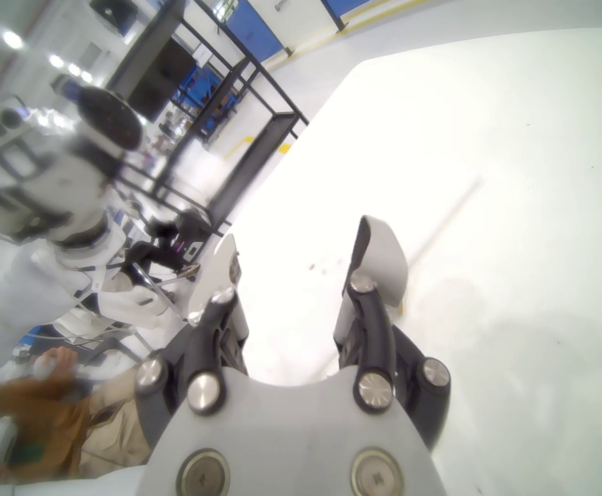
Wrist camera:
Ranking the spot at (129, 445) and the spot at (485, 22) by depth, the farther comes out as the spot at (485, 22).
In this image, the depth of the spot at (492, 302) is roughly 7 inches.
As far as I can tell, the spot at (304, 150) is 20 inches from the camera.
Seen from the camera, of the spot at (67, 37) and the spot at (362, 17) the further one is the spot at (67, 37).
